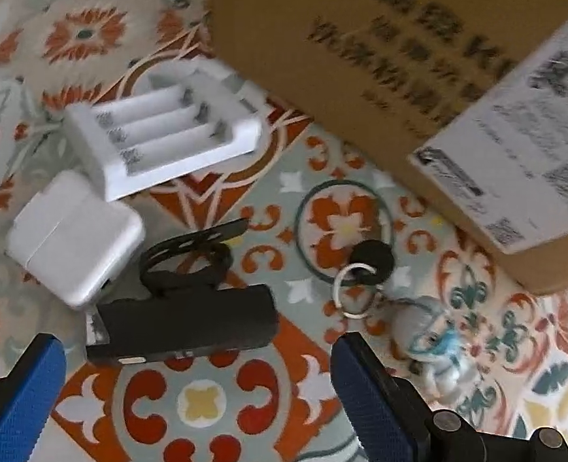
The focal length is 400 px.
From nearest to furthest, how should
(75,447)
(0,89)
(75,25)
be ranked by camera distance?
(75,447) < (0,89) < (75,25)

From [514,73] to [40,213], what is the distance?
18.0 centimetres

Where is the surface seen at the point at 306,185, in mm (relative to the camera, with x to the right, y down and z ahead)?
(11, -22, 193)

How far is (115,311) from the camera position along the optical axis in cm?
13.2

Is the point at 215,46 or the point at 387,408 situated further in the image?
the point at 215,46

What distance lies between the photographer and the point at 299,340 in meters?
0.17

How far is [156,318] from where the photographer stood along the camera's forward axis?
0.13 meters

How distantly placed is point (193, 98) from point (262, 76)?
0.124 feet

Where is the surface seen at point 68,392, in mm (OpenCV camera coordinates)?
(-86, 68, 140)

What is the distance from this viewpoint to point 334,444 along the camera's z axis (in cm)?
15.7

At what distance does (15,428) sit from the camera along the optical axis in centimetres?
6.7

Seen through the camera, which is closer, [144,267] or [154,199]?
[144,267]

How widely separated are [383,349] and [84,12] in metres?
0.26

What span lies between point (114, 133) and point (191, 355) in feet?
0.30

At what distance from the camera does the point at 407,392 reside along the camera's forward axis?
0.292 ft

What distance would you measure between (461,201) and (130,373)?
16.7cm

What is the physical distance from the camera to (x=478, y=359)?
0.606 feet

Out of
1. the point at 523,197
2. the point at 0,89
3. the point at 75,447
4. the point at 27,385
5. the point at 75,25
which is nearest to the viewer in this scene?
the point at 27,385

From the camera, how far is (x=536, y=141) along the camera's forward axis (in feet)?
0.42

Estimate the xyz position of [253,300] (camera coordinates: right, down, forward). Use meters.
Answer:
(-0.011, 0.025, 0.144)

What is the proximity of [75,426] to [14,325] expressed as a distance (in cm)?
5.2

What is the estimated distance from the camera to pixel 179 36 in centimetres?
20.9
